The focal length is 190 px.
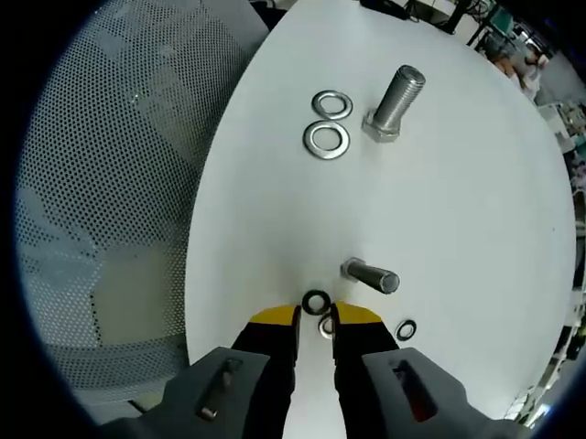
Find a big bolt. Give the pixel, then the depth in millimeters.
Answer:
(396,101), 100 millimeters

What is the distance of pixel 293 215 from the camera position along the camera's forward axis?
5.34 inches

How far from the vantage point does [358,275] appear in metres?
0.10

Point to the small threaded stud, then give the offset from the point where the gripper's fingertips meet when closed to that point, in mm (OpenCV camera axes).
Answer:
(371, 275), offset (17, -31, -47)

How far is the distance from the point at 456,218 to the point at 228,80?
0.912ft

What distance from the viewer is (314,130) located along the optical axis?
144 millimetres

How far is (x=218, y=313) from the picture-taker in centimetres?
12.4

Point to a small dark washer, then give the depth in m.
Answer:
(316, 301), 0.128 m

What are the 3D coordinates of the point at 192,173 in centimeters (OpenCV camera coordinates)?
(-10.7, -4.4, 15.7)

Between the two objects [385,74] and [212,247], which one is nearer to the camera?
[212,247]

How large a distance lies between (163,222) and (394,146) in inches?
8.29

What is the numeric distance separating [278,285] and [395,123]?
0.484ft

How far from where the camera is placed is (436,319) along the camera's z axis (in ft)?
0.41

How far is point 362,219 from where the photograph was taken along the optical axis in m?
0.14

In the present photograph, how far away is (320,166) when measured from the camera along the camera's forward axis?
0.14m

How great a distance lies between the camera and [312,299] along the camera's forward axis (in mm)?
128

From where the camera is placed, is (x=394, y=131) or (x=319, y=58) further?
(x=319, y=58)

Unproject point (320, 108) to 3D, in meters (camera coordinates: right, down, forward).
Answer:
(0.011, -0.096, 0.147)

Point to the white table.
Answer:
(476,183)
